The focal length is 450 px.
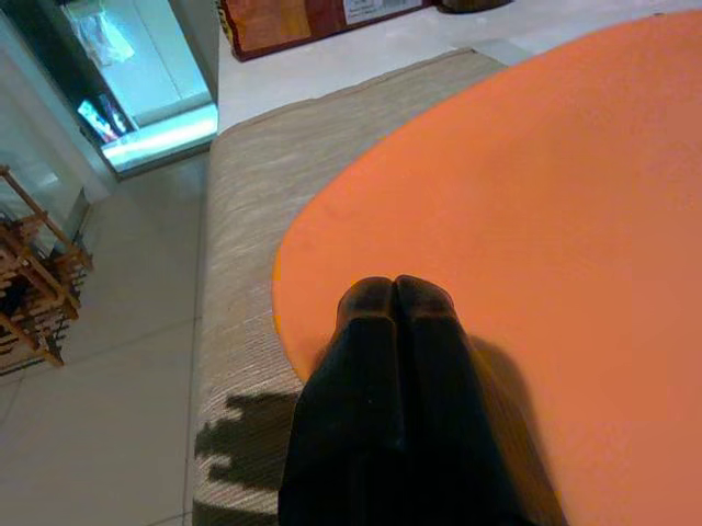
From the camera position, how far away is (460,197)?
0.156 m

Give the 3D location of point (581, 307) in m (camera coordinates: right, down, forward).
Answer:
(0.057, 0.012, 0.114)

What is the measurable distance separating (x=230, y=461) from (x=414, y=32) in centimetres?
32.0

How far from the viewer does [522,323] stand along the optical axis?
0.113 meters

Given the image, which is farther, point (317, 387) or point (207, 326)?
point (207, 326)

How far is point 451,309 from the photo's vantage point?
0.082m

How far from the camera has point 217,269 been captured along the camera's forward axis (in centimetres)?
17.1

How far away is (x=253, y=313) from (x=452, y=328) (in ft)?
0.279

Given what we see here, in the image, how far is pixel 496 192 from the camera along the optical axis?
0.505 feet

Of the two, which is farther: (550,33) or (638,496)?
(550,33)

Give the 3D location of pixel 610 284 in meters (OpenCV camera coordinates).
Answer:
(0.066, 0.006, 0.117)

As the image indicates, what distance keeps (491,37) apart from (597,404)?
0.863ft

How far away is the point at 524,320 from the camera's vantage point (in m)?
0.114

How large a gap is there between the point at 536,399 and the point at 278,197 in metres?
0.133

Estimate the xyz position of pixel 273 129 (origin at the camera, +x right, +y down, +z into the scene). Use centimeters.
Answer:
(-4.8, -7.5, 25.2)

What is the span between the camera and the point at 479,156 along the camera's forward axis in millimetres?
169

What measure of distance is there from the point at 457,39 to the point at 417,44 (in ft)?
0.092

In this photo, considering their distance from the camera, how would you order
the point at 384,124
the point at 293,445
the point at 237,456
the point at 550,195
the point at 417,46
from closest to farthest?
the point at 293,445
the point at 237,456
the point at 550,195
the point at 384,124
the point at 417,46

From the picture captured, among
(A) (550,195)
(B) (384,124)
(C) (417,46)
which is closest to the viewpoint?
(A) (550,195)

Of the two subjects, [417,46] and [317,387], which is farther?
[417,46]

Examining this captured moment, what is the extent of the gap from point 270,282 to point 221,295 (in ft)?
0.070

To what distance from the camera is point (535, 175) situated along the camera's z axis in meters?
0.155

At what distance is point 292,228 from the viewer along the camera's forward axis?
156mm
